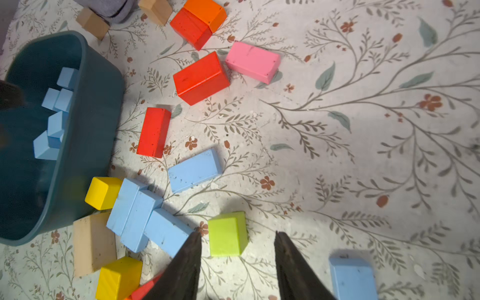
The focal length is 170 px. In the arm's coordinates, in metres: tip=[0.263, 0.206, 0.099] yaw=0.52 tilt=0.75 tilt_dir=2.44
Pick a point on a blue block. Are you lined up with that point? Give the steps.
Blue block: at (200, 168)
Going straight down, the gripper lands at: (264, 218)
Offset right in the image ~ -0.067 m
Offset up in the image ~ 0.049 m
Image right, in the arm's axes = (cos(yaw), sin(yaw)) = (cos(0.52), sin(0.52)) = (0.868, 0.497)
Image up, in the arm's axes = (-sin(yaw), cos(yaw)) = (-0.497, 0.868)
Move = offset right * image right + offset up * image up = -0.067 * (0.868, 0.497) + 0.049 * (-0.497, 0.868) = (-0.083, 0.009) m
Goal = tip + move = (0.263, 0.206) + (-0.083, 0.009) = (0.180, 0.215) m
Distance to move = sqrt((-0.083)**2 + 0.009**2) = 0.083 m
Lined up (within 0.02 m)? 0.083 >= 0.02, so no
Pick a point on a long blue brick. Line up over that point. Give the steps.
Long blue brick: at (147, 201)
Going straight down, the gripper lands at: (264, 218)
Offset right in the image ~ -0.136 m
Offset up in the image ~ 0.014 m
Image right, in the arm's axes = (cos(yaw), sin(yaw)) = (cos(0.52), sin(0.52)) = (0.868, 0.497)
Image up, in the arm's axes = (-sin(yaw), cos(yaw)) = (-0.497, 0.868)
Move = offset right * image right + offset up * image up = -0.136 * (0.868, 0.497) + 0.014 * (-0.497, 0.868) = (-0.125, -0.055) m
Goal = tip + move = (0.263, 0.206) + (-0.125, -0.055) = (0.138, 0.151) m
Distance to move = sqrt((-0.125)**2 + (-0.055)**2) = 0.137 m
Lined up already (within 0.02 m)? 0.137 >= 0.02, so no
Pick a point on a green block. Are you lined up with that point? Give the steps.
Green block: at (227, 226)
Going straight down, the gripper lands at: (264, 218)
Offset right in the image ~ -0.028 m
Offset up in the image ~ -0.003 m
Image right, in the arm's axes = (cos(yaw), sin(yaw)) = (cos(0.52), sin(0.52)) = (0.868, 0.497)
Image up, in the arm's axes = (-sin(yaw), cos(yaw)) = (-0.497, 0.868)
Move = offset right * image right + offset up * image up = -0.028 * (0.868, 0.497) + (-0.003) * (-0.497, 0.868) = (-0.023, -0.017) m
Goal = tip + move = (0.263, 0.206) + (-0.023, -0.017) = (0.240, 0.189) m
Distance to move = sqrt((-0.023)**2 + (-0.017)**2) = 0.029 m
Lined up (within 0.02 m)? 0.029 >= 0.02, so no
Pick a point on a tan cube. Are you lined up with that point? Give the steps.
Tan cube: at (94, 239)
Going straight down, the gripper lands at: (264, 218)
Offset right in the image ~ -0.199 m
Offset up in the image ~ -0.028 m
Image right, in the arm's axes = (cos(yaw), sin(yaw)) = (cos(0.52), sin(0.52)) = (0.868, 0.497)
Image up, in the arm's axes = (-sin(yaw), cos(yaw)) = (-0.497, 0.868)
Move = offset right * image right + offset up * image up = -0.199 * (0.868, 0.497) + (-0.028) * (-0.497, 0.868) = (-0.159, -0.123) m
Goal = tip + move = (0.263, 0.206) + (-0.159, -0.123) = (0.104, 0.083) m
Distance to move = sqrt((-0.159)**2 + (-0.123)**2) = 0.201 m
Lined up (within 0.02 m)? 0.201 >= 0.02, so no
